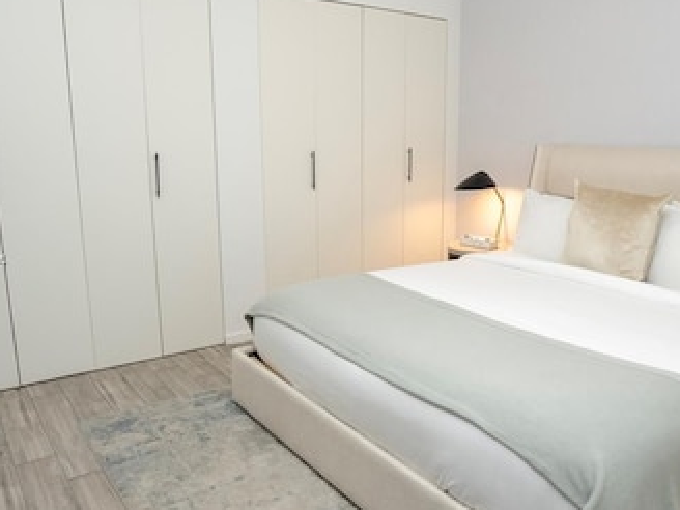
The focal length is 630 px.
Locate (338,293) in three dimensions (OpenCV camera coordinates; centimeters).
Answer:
(1, 16, 266)

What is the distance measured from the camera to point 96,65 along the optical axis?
10.6 feet

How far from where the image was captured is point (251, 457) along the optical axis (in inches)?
100

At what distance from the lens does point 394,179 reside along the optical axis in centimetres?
434

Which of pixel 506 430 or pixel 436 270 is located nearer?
pixel 506 430

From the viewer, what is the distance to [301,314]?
2528mm

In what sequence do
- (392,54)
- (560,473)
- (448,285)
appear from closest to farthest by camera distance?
(560,473) < (448,285) < (392,54)

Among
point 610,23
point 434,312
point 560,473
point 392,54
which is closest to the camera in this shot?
point 560,473

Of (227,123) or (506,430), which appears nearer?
(506,430)

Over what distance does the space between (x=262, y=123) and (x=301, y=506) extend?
228 cm

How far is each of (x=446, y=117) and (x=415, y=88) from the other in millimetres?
357

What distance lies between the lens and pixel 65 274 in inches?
131

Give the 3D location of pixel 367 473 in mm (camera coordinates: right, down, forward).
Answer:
(99, 720, 2061)

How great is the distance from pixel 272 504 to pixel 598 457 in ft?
4.06

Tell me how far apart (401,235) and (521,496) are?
3048 mm

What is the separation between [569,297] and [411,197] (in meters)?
2.00

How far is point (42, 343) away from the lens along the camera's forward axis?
130 inches

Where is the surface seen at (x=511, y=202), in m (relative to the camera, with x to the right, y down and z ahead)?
(1.17, -0.36, 4.18)

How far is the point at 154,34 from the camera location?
334cm

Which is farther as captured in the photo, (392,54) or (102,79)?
(392,54)

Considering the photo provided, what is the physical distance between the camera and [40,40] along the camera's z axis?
10.1ft

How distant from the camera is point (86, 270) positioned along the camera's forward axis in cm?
337

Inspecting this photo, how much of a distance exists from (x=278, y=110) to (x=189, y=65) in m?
0.57
